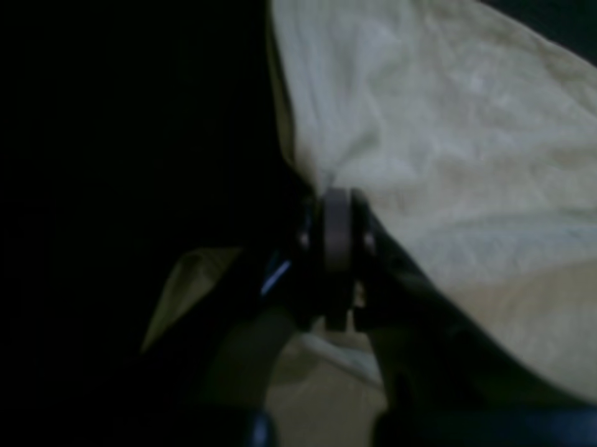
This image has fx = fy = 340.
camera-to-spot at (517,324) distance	7in.
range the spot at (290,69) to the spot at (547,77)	5in.
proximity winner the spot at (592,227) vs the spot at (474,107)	The spot at (474,107).
